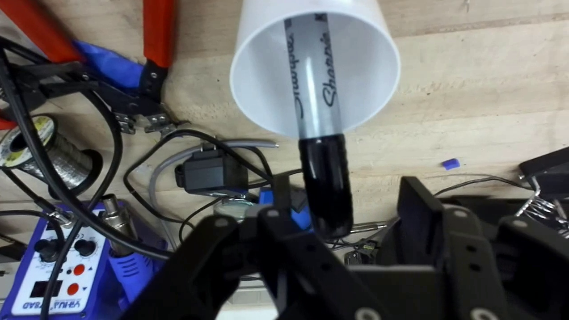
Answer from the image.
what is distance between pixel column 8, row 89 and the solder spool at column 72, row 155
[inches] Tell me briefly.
About 3.4 inches apart.
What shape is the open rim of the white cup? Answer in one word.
Round
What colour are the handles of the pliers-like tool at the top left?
The handles are red-orange.
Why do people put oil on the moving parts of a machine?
Oil reduces friction and wear so the parts move smoothly.
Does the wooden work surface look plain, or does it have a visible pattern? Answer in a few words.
Visible wood grain lines
